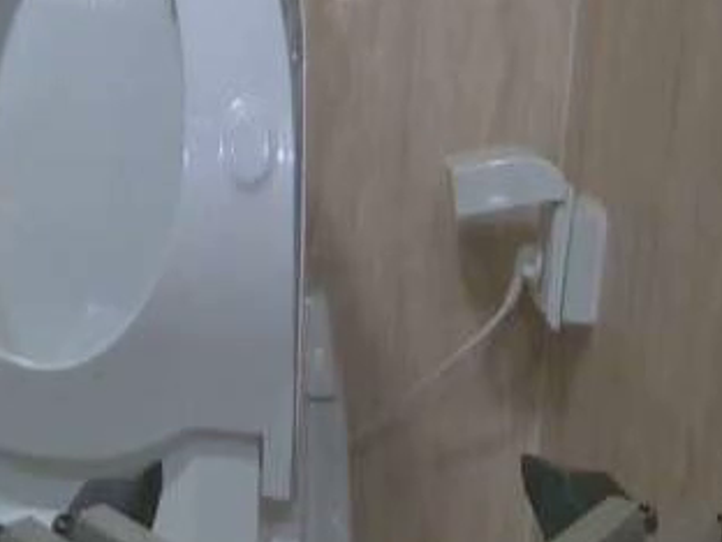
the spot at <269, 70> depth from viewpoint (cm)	52.9
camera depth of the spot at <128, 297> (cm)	60.0
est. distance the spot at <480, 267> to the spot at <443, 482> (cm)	20.4
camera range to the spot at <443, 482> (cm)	92.3
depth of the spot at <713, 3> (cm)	62.9
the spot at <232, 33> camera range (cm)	53.9
